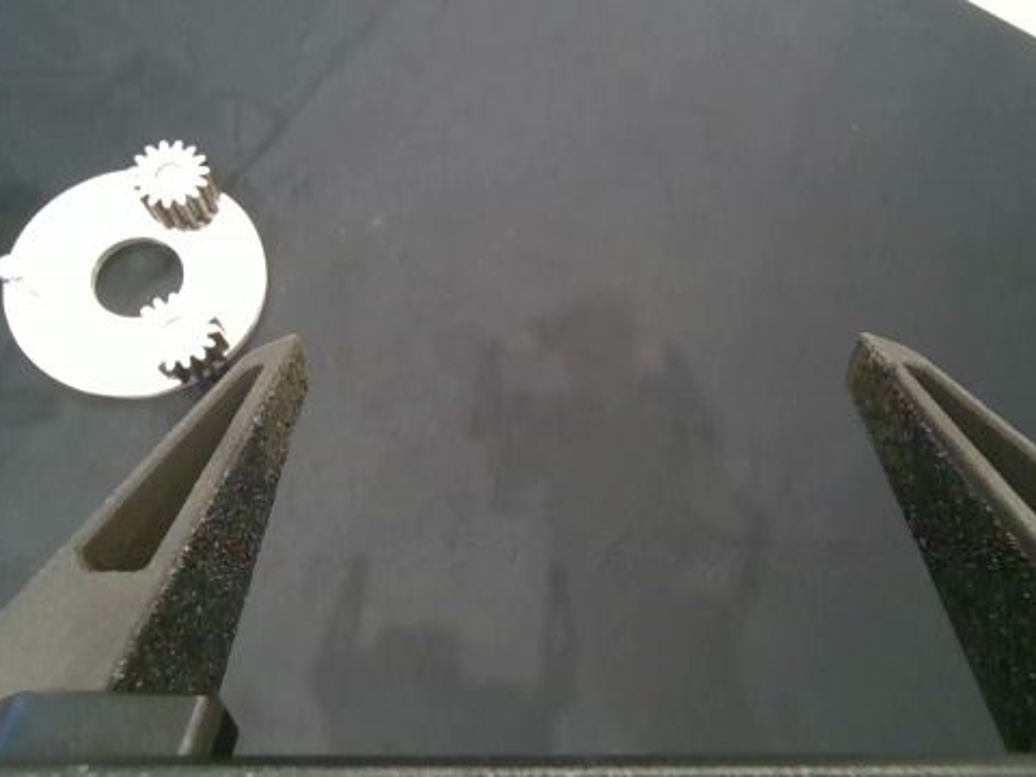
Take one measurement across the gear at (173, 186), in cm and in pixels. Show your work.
Real span ≈ 3.9 cm
Edges: (142, 200), (209, 171)
Apparent span = sqrt((209 - 142)^2 + (200 - 171)^2) = 73 px
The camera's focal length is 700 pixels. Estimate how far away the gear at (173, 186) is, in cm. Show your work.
Depth = focal length * real span / apparent span = 700 * 3.9 / 73 = 37.4 cm
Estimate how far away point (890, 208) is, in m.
0.474
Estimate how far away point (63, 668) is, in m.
0.065
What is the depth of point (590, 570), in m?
0.380
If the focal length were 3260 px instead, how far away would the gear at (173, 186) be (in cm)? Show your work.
Depth = focal length * real span / apparent span = 3260 * 3.9 / 73 = 174.2 cm
